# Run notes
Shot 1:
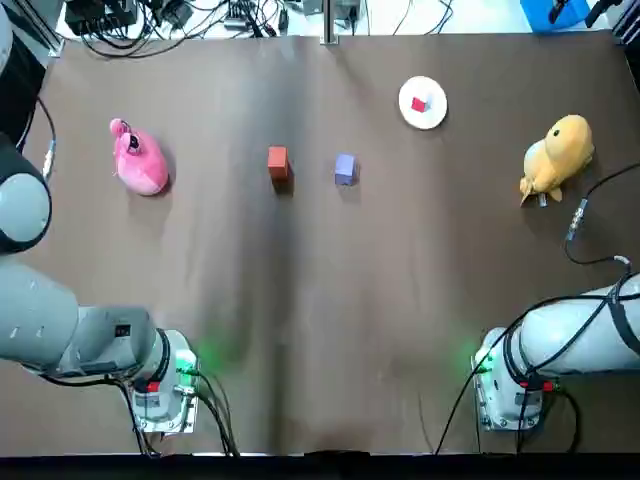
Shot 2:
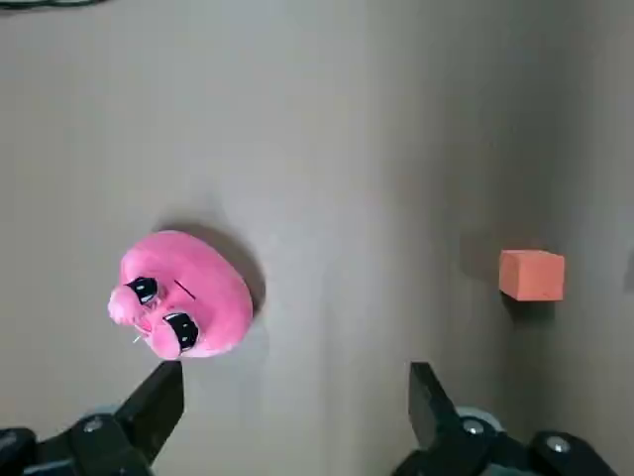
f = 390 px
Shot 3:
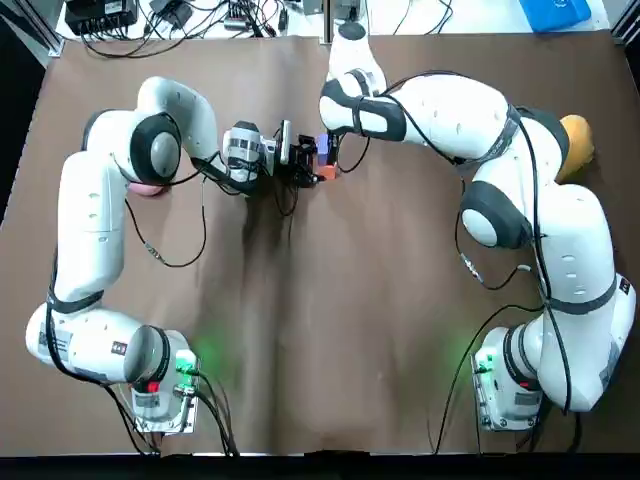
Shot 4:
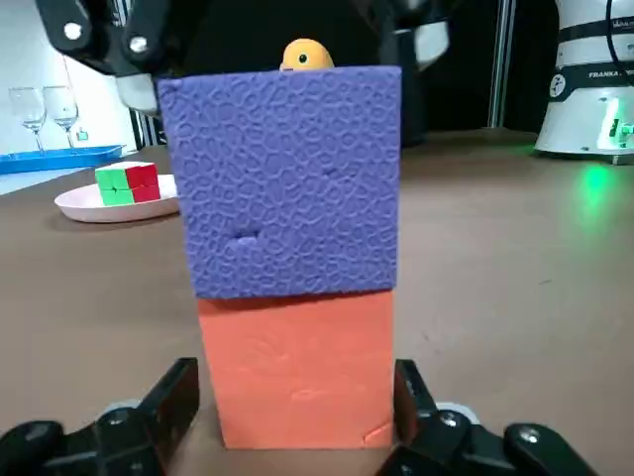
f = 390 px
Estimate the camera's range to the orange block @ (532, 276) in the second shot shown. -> That's 20.4 inches.
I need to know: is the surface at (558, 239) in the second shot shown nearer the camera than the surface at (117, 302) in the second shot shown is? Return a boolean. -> False
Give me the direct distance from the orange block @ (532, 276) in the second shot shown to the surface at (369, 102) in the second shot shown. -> That's roughly 13.0 inches.
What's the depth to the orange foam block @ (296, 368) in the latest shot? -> I'd estimate 5.0 inches.
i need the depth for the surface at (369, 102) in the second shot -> Around 21.9 inches.
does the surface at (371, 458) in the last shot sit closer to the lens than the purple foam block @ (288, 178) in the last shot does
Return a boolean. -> False
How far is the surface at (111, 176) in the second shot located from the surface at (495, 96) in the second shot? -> approx 23.0 inches
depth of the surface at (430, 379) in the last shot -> It's roughly 6.6 inches from the lens.
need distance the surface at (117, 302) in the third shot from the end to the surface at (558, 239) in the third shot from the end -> Best guess: 23.8 inches.
